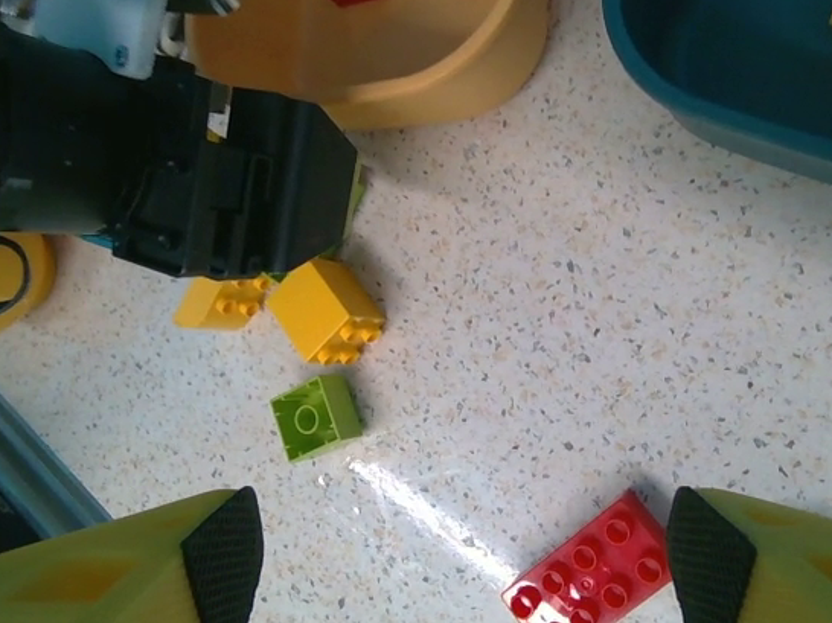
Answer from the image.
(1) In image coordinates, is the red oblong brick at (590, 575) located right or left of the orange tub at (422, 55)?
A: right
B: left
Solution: A: right
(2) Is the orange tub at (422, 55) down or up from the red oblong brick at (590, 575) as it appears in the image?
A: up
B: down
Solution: A: up
